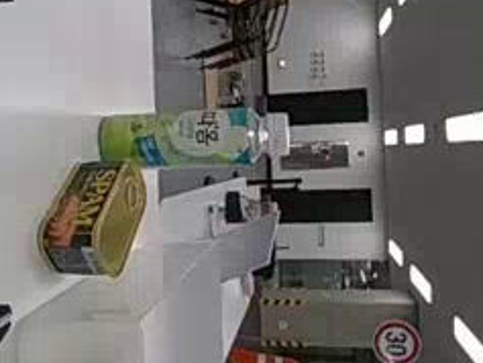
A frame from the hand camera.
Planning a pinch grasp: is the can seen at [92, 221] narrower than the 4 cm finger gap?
no
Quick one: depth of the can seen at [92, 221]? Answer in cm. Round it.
32 cm
